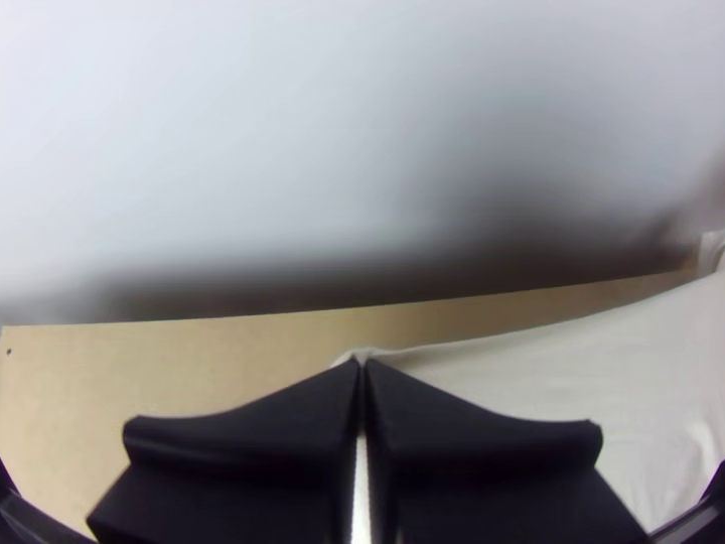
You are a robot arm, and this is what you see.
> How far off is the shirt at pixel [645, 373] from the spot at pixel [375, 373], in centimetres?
31.4 cm
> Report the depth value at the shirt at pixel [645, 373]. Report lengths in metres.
0.237 m
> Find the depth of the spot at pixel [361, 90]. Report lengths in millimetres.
233 mm
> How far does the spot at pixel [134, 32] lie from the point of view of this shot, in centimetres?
15.8 cm
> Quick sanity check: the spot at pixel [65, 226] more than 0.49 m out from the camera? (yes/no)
No
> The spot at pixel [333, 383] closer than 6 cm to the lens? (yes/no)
No
